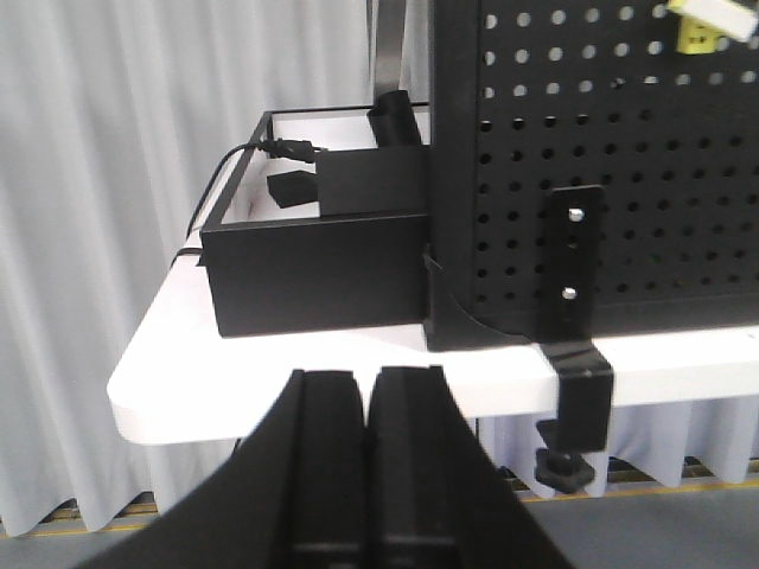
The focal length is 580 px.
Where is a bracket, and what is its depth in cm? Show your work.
Pixel: (578, 429)
Edges: (572, 492), (577, 186)
Size in pixels = sqrt((577 - 572)^2 + (492 - 186)^2) = 306 px
True size: about 18.1 cm
Depth = focal length * true size / size in pixels = 580 * 18.1 / 306 = 34.3 cm
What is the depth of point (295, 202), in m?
0.532
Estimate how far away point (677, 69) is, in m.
0.286
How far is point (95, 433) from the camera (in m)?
1.225
